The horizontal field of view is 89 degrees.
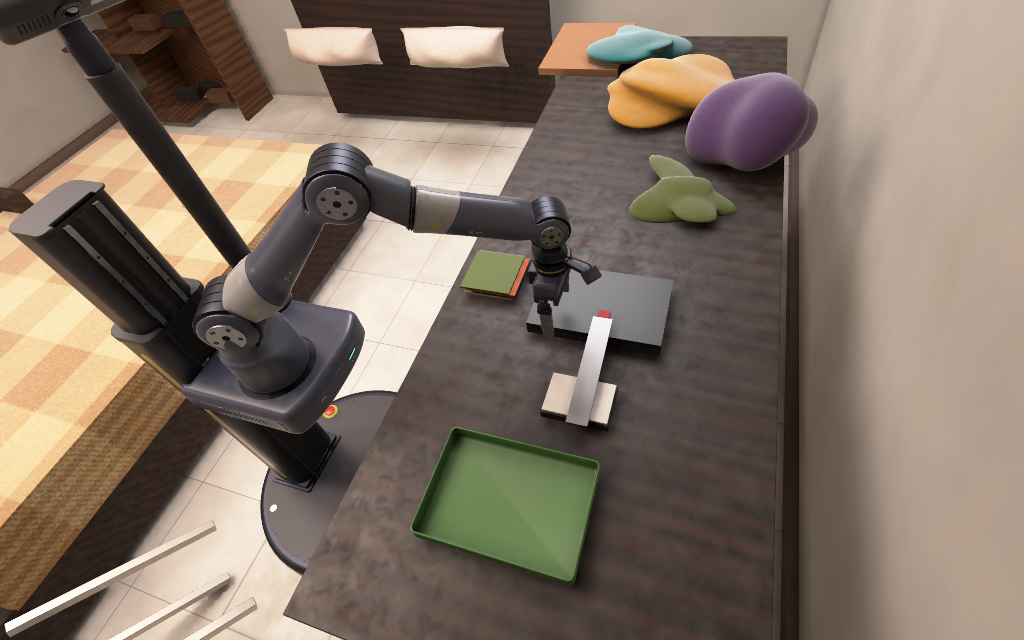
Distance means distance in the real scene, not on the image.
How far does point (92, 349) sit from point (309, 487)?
91.7 cm

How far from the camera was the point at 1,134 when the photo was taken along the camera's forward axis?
3.300m

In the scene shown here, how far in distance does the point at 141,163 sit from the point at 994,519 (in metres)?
3.169

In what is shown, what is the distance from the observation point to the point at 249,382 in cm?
102.2

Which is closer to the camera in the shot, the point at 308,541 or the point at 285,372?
the point at 285,372

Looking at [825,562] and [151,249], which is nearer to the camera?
[151,249]

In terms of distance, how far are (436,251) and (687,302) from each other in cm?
159.7

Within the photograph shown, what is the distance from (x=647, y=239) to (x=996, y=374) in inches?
27.64

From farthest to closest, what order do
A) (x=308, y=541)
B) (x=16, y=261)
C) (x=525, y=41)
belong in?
(x=525, y=41), (x=16, y=261), (x=308, y=541)

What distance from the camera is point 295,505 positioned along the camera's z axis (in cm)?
152.2

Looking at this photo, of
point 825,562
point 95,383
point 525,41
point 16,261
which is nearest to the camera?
point 825,562

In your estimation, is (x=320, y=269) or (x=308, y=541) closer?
(x=308, y=541)

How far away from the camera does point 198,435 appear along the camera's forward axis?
75.75 inches

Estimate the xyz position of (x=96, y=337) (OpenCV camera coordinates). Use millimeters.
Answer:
(-1411, 59, 1785)

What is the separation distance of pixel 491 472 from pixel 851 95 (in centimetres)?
171.8

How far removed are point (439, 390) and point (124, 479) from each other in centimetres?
129.9

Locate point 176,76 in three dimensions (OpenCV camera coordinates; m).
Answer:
(-2.448, -1.777, 3.837)

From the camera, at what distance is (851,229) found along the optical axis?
1474mm

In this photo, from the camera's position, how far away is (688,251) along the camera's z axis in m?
1.227

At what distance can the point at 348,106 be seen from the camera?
3377mm

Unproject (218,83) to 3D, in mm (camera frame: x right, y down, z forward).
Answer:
(-2083, -1678, 3731)

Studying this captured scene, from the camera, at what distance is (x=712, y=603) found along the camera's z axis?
2.542ft

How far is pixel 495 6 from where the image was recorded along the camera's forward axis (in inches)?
102.58
